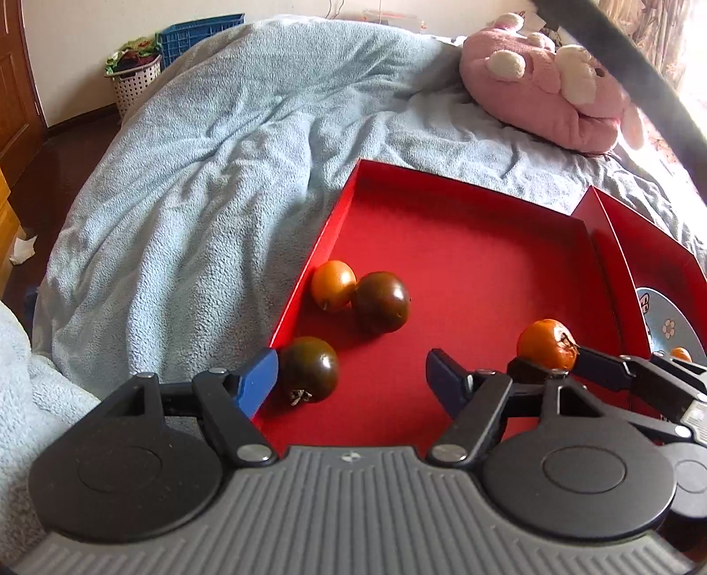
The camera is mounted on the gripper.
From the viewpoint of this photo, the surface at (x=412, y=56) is 48 centimetres away.
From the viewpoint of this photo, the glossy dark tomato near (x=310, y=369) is 17 centimetres away.
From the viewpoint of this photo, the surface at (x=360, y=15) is 152 centimetres away.
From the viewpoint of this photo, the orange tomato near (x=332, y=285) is 21 centimetres away.
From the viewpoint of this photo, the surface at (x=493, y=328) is 24 centimetres away.
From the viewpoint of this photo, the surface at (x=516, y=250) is 29 centimetres away.
